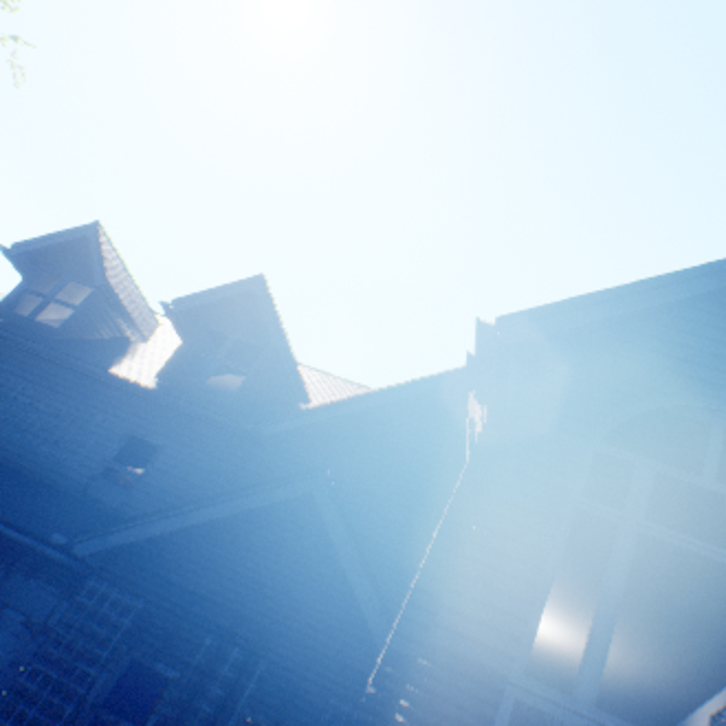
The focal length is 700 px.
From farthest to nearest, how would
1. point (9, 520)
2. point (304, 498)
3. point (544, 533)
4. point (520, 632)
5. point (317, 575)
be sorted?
point (9, 520), point (304, 498), point (317, 575), point (544, 533), point (520, 632)

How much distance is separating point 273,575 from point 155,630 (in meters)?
1.73

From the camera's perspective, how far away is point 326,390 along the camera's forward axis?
19872 mm

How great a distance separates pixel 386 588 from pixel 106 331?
34.4 feet

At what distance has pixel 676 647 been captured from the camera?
13.4 metres

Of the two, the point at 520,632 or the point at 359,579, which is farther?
the point at 359,579

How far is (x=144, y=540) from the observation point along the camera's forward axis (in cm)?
1108

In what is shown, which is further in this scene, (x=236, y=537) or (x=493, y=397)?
(x=236, y=537)

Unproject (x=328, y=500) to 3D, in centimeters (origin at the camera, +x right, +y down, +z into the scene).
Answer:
(-43, 201, 1089)

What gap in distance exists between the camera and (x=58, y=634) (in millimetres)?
10998

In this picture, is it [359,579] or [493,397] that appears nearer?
[493,397]

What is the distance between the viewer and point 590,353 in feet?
26.2

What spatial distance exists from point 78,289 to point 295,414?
29.3ft

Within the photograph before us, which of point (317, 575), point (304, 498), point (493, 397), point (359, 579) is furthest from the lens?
point (304, 498)

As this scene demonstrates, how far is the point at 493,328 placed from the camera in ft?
24.8

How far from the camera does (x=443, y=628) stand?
261 inches

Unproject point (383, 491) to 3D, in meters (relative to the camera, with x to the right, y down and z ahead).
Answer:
(0.50, 2.47, 14.10)

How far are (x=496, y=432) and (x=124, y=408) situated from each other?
987 cm

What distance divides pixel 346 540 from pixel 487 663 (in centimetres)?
432

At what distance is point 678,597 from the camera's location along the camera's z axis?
37.5 feet

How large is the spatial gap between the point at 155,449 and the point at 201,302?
441 centimetres

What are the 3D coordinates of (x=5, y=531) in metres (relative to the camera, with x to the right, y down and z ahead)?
(-5.96, 2.79, 13.27)

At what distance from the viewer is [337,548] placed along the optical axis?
10.5 m
